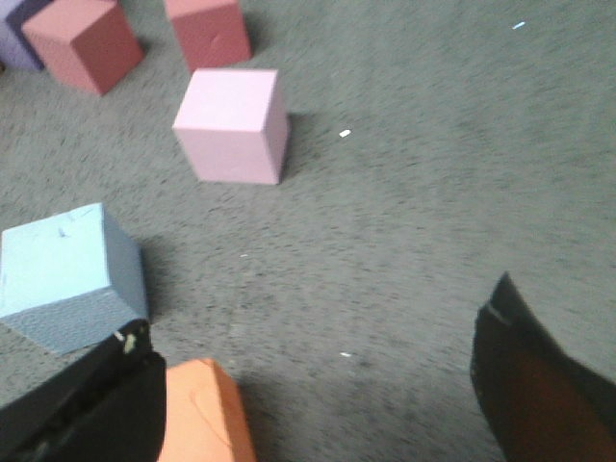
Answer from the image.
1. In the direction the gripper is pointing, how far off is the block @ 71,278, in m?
0.139 m
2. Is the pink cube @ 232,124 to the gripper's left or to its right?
left
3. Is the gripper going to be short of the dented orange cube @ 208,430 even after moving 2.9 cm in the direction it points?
yep
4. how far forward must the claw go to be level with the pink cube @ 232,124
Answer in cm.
22.5 cm
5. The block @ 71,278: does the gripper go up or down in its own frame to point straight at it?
down
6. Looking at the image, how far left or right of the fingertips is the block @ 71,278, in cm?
left: 13.4 cm
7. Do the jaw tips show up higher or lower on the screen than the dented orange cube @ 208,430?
higher
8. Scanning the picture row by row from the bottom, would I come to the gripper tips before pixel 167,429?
nope
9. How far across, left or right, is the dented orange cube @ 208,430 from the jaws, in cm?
left: 4.7 cm
